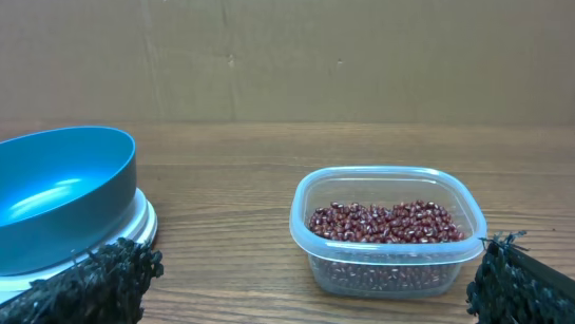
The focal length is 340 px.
the bowl located at (59, 172) offset from gripper (L/R) (cm) ... left 28.4
fingers to the bowl located at (59, 172) forward along the approach axis (cm) ... 24.6
